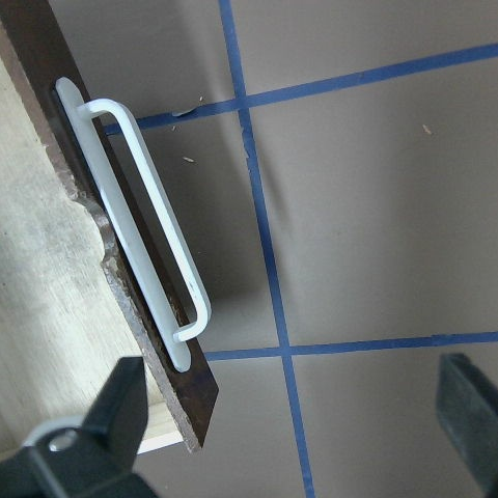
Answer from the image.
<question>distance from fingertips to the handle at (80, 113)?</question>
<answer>approx 224 millimetres</answer>
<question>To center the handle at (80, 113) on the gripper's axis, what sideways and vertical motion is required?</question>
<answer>left by 125 millimetres and up by 90 millimetres</answer>
